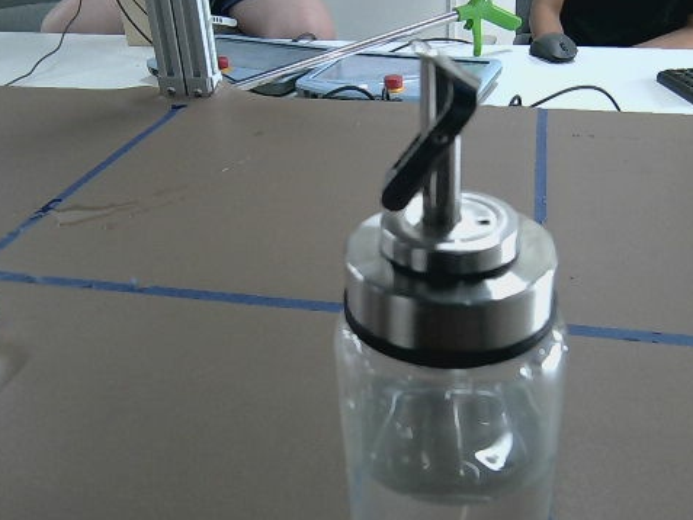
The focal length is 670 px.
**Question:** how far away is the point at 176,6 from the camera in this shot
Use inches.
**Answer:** 29.0 inches

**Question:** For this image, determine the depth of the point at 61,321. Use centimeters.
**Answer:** 43.1 centimeters

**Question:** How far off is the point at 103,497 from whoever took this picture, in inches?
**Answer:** 12.2 inches

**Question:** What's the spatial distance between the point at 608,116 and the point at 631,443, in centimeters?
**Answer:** 47.4 centimeters

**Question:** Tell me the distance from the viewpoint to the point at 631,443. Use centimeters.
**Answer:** 31.8 centimeters

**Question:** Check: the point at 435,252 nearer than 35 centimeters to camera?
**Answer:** yes

